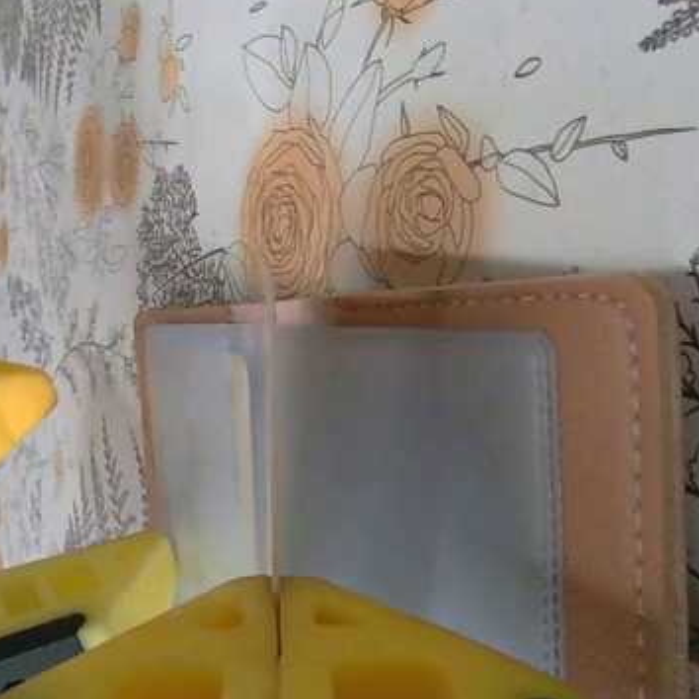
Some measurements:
- offset from gripper axis to the card holder located at (466, 447): Right by 2.5 centimetres, then up by 1.4 centimetres.
- the card holder located at (466, 447) distance from viewpoint: 10.1 centimetres.
